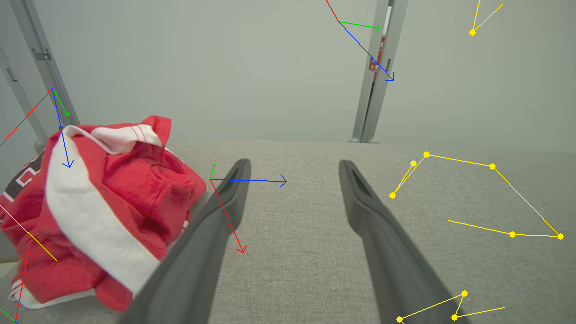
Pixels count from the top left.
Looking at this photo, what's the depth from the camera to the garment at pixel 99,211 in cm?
14 cm
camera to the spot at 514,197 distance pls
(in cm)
30 cm
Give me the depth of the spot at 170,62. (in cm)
65 cm
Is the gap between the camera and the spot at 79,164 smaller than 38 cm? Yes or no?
Yes
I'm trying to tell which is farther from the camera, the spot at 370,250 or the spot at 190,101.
The spot at 190,101
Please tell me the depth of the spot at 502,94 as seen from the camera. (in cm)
66 cm
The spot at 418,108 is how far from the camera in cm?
70 cm
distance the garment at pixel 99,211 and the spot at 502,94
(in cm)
99 cm
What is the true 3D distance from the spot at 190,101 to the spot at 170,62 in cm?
12 cm
